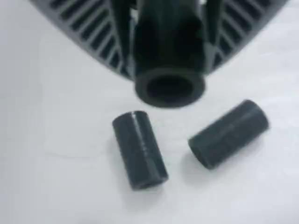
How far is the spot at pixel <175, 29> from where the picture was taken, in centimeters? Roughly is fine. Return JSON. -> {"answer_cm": 8}
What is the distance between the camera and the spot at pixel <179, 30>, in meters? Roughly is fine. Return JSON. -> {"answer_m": 0.08}
